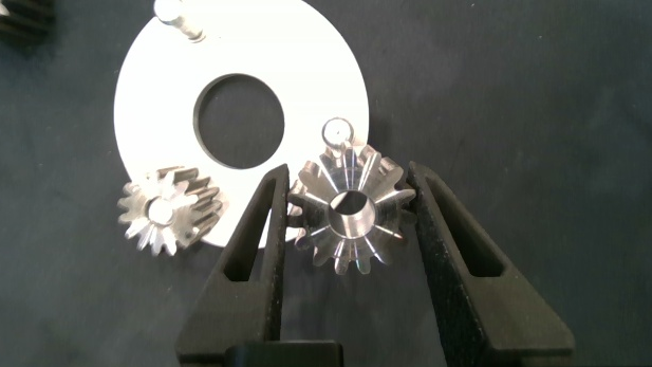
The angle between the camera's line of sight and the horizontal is 82 deg.
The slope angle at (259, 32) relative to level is 2 deg.
